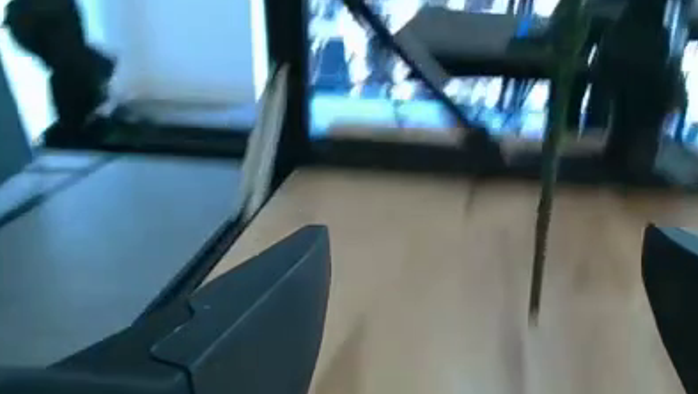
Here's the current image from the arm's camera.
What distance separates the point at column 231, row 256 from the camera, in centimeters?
47.0 cm
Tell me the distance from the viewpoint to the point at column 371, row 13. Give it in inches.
21.9 in
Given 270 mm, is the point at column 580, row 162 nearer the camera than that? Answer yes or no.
no
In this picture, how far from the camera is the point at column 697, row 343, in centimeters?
8.2 cm
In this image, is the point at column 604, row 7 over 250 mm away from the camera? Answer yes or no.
yes
